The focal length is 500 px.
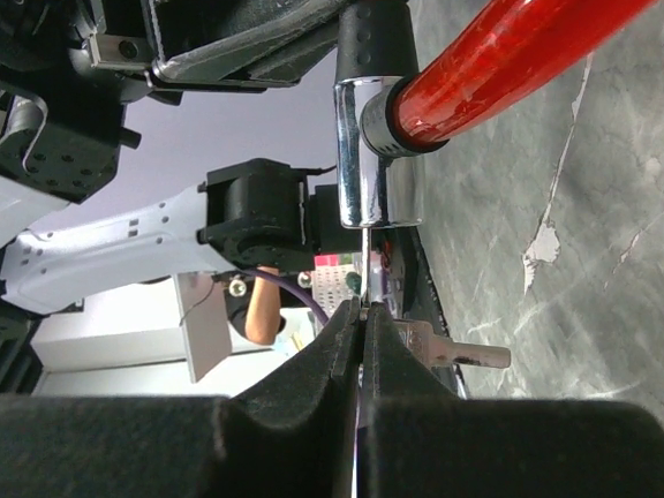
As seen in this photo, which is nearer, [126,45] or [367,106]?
[367,106]

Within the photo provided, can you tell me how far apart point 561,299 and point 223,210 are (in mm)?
317

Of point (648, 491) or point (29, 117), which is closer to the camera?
point (648, 491)

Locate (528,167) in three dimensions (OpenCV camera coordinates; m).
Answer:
(0.062, -0.026, 0.153)

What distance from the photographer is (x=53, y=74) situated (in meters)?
0.272

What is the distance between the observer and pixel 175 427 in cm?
3.3

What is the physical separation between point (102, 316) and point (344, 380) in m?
3.649

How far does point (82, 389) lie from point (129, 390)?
30.7cm

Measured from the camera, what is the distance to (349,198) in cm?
13.3

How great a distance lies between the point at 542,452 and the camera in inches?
1.16

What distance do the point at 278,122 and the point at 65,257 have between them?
0.354 m

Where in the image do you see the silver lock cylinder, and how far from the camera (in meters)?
(378, 181), 0.126 meters

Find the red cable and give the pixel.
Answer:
(510, 43)

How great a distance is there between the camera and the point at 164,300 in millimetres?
3406

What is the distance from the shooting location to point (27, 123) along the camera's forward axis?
284 millimetres

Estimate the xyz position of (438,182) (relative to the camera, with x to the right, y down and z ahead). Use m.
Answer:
(0.060, -0.037, 0.277)

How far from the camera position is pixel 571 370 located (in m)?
0.136

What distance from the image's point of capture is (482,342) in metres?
0.220

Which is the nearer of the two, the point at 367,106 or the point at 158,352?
the point at 367,106
